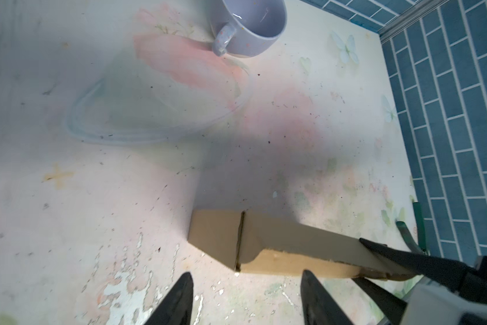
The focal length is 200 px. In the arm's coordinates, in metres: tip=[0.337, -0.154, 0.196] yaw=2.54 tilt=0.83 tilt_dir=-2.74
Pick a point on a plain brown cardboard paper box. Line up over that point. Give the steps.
Plain brown cardboard paper box: pixel (255, 243)
Where the gripper would land: (168, 236)
Gap right in the picture ≈ 0.026 m
Gap up in the picture ≈ 0.010 m (measured in the arm's xy plane; from this camera angle, the point appears below the landing spot)
Picture right, in the arm's axes = (cos(yaw), sin(yaw)) = (cos(2.54), sin(2.54)) = (-0.824, 0.566)
Picture up, in the arm's axes = (-sin(yaw), cos(yaw)) = (-0.566, -0.824)
Move = gap right × picture right + gap up × picture up = 0.026 × (-0.824, 0.566) + 0.010 × (-0.566, -0.824) = (-0.027, 0.006) m
New position = tip + move = (0.337, -0.154) + (-0.027, 0.006) = (0.310, -0.148) m
Length of the move = √((-0.027)² + 0.006²) = 0.028 m
Lined up already (within 0.02 m)? 0.028 ≥ 0.02, so no
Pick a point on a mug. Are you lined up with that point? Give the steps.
Mug: pixel (248, 10)
Where the gripper would land: (168, 236)
Gap right in the picture ≈ 0.098 m
Gap up in the picture ≈ 0.348 m
Picture right, in the arm's axes = (cos(yaw), sin(yaw)) = (cos(2.54), sin(2.54)) = (-0.824, 0.566)
Picture up, in the arm's axes = (-sin(yaw), cos(yaw)) = (-0.566, -0.824)
Move = gap right × picture right + gap up × picture up = 0.098 × (-0.824, 0.566) + 0.348 × (-0.566, -0.824) = (-0.278, -0.231) m
New position = tip + move = (0.337, -0.154) + (-0.278, -0.231) = (0.059, -0.385) m
Length of the move = √((-0.278)² + (-0.231)²) = 0.361 m
Lined up (within 0.02 m)? 0.361 ≥ 0.02, so no
